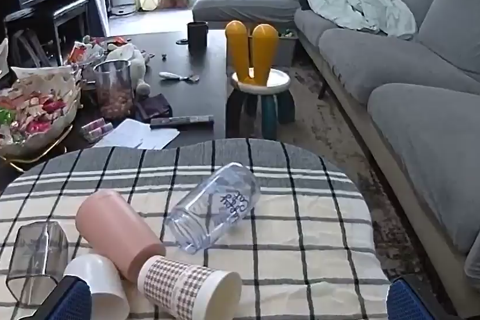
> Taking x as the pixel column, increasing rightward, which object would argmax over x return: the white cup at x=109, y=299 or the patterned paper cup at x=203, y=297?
the patterned paper cup
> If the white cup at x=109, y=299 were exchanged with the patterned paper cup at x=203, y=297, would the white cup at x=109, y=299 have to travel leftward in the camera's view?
no
